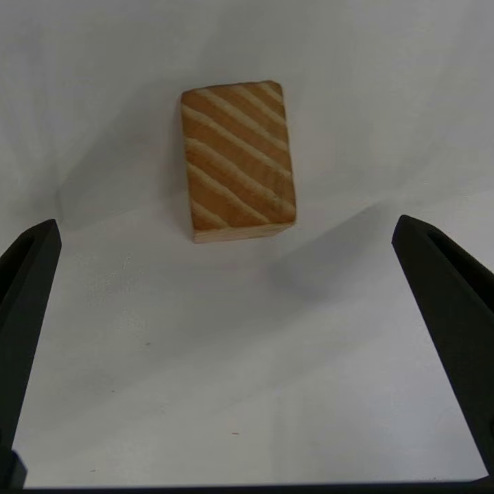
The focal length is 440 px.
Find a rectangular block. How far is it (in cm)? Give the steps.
Pixel: (237, 162)
Edge pixels: (186, 166), (290, 156)
Span in the image = sqrt((290 - 186)**2 + (166 - 156)**2) = 104 px
True span ~ 2.4 cm
Depth = focal length * true span / span in the image = 440 * 2.4 / 104 = 10.2 cm
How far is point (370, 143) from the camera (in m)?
0.119
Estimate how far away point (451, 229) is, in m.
0.141
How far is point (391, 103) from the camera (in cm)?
11.2
